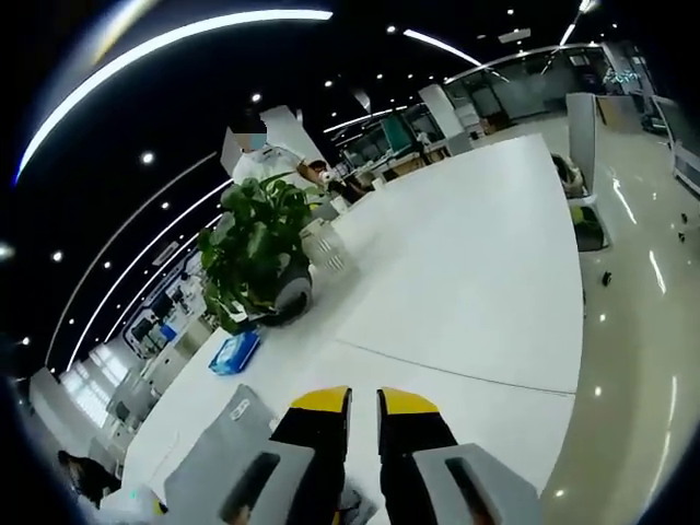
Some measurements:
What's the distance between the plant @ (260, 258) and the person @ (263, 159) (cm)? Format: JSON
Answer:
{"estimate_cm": 125}
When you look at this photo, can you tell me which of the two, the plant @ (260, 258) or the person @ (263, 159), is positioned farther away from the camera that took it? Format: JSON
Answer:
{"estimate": "person"}
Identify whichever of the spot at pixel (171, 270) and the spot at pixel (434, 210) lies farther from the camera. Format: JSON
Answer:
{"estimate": "spot at pixel (171, 270)"}
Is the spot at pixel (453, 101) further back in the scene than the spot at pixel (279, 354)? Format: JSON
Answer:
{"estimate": true}
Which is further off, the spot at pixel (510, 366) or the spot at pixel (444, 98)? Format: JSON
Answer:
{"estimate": "spot at pixel (444, 98)"}
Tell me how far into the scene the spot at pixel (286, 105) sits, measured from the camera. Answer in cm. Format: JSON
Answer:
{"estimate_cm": 295}
